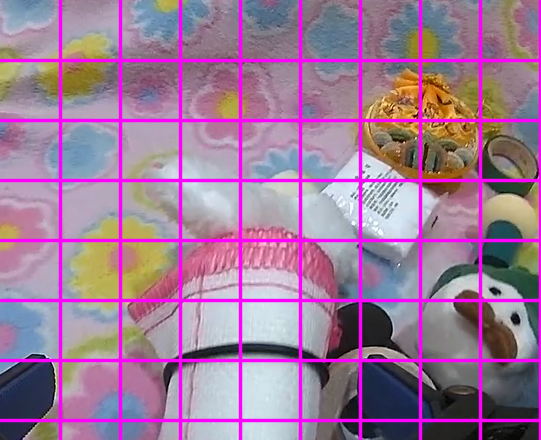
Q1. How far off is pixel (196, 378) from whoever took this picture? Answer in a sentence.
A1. It's about 11.9 centimetres away.

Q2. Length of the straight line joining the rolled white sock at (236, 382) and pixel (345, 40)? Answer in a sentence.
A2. It comes to 28.5 centimetres.

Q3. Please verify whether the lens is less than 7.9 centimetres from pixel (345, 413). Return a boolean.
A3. false

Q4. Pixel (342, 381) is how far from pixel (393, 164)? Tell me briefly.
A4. About 17.7 centimetres.

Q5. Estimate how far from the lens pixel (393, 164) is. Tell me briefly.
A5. 29.8 centimetres from the camera.

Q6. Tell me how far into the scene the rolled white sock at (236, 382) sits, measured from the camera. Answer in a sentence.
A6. It's 11.4 centimetres away.

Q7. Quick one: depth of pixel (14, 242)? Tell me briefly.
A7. Close to 22.3 centimetres.

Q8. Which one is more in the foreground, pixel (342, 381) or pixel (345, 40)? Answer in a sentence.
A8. Pixel (342, 381) is the nearer one.

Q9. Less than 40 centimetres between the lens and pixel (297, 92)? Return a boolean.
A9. true

